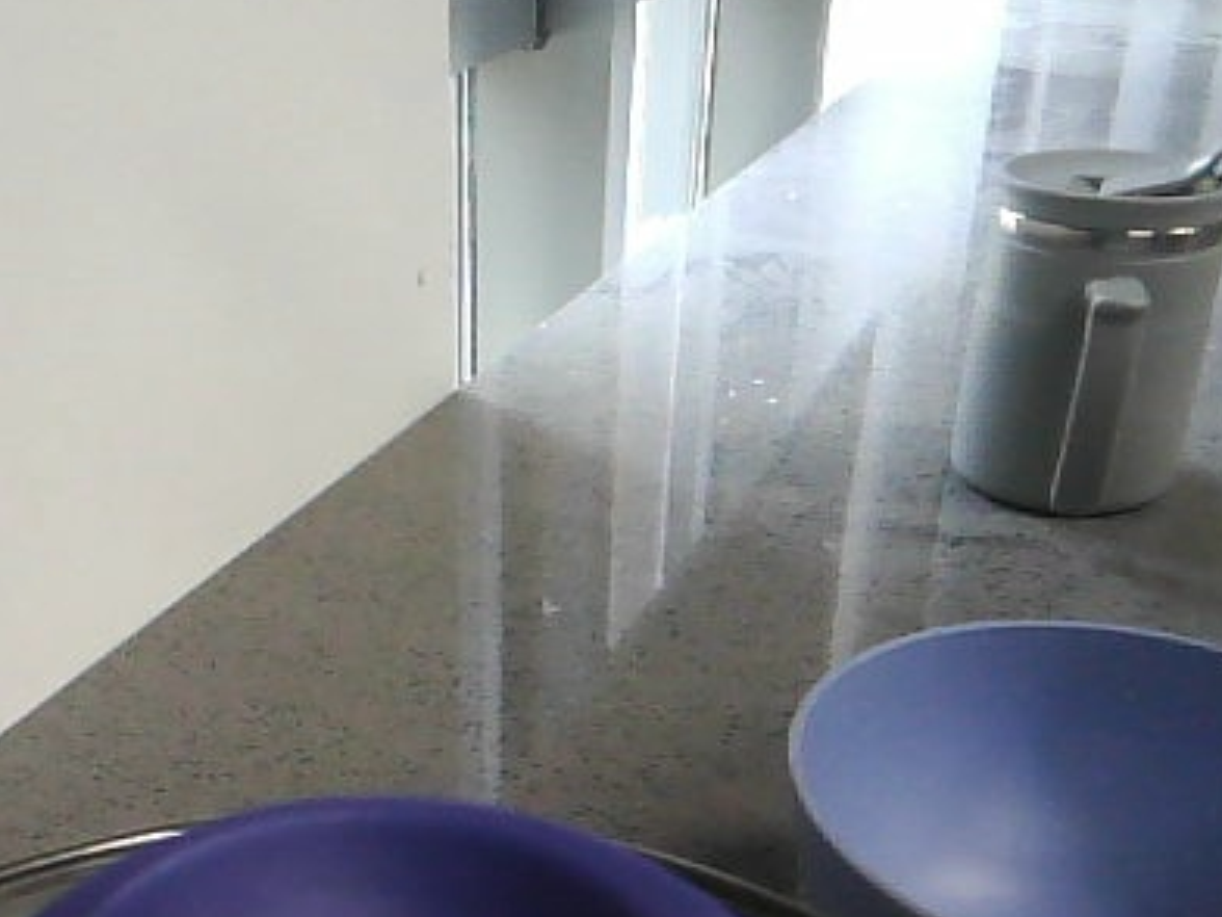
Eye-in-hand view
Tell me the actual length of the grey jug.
145 mm
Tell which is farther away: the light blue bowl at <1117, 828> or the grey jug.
The grey jug
